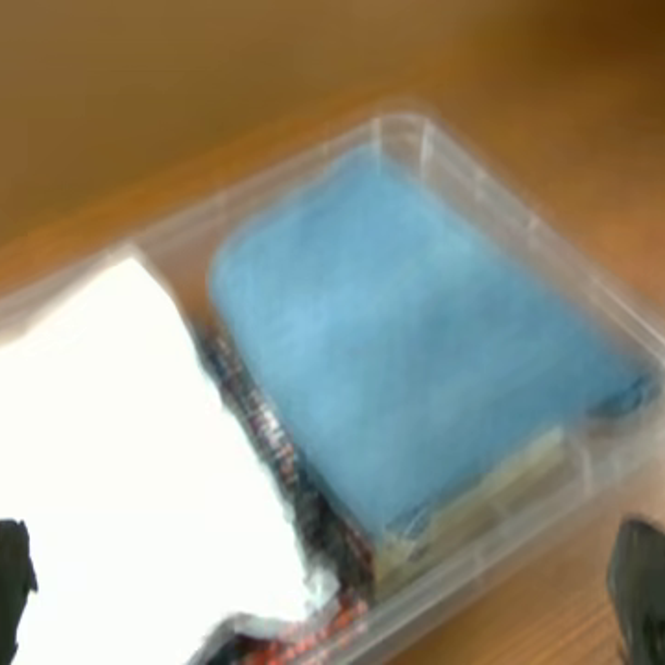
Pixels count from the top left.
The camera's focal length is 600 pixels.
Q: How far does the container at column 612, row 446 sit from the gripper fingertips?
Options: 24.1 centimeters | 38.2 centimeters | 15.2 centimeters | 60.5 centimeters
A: 38.2 centimeters
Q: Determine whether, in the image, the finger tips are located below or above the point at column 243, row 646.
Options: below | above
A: above
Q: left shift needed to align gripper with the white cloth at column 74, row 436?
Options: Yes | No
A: Yes
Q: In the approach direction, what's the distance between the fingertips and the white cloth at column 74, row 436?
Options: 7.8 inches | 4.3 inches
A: 7.8 inches
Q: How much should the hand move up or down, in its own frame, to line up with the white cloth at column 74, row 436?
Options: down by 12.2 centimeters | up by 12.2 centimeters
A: down by 12.2 centimeters
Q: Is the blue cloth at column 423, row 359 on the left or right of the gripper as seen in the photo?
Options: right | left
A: right
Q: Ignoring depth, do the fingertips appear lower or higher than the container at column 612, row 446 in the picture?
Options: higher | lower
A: lower
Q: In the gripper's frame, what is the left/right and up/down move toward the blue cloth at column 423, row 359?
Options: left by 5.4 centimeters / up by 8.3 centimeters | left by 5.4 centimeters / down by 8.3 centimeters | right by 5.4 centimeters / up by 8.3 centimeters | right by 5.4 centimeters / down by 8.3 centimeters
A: right by 5.4 centimeters / down by 8.3 centimeters
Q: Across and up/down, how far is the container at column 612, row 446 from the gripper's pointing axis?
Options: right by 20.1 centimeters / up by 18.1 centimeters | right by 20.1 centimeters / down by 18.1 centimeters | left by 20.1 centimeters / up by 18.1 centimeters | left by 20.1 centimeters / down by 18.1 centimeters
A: right by 20.1 centimeters / down by 18.1 centimeters
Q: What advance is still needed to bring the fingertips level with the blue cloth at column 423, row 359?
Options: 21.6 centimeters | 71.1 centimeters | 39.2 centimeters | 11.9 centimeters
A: 21.6 centimeters
